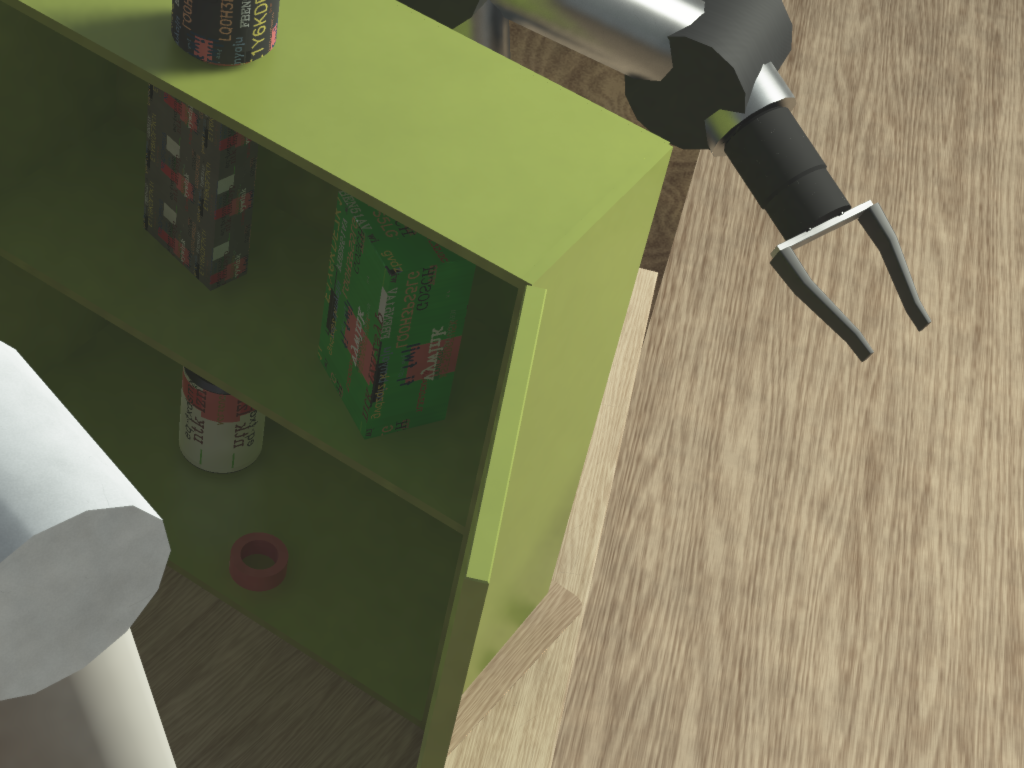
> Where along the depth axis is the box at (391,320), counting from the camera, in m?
1.37 metres
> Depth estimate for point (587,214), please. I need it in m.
1.29 metres
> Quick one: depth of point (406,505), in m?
1.74 metres
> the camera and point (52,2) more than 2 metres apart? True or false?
false
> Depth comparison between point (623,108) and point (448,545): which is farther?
point (623,108)
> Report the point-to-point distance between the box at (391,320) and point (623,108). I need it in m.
0.69 metres
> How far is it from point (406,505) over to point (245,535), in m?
0.15 metres
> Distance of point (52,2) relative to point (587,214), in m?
0.40 metres
